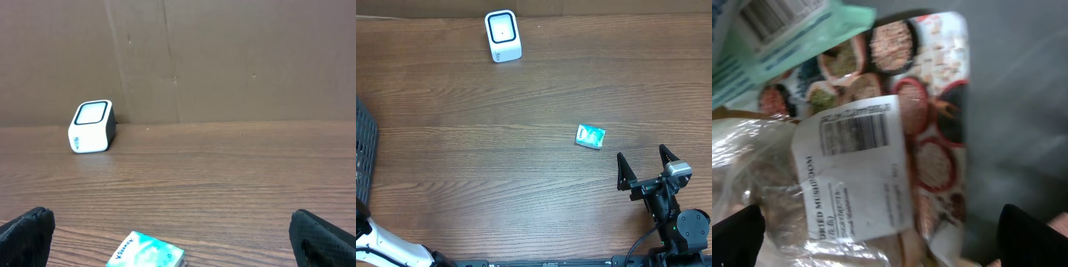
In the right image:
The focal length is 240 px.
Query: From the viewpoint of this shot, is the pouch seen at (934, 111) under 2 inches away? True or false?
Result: False
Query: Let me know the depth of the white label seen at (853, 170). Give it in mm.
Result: 91 millimeters
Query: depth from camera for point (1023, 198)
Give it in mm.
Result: 120 millimeters
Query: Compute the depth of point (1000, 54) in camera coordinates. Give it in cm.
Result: 10.2 centimeters
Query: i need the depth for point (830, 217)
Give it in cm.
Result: 9.0 centimeters
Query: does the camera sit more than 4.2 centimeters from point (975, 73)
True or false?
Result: True
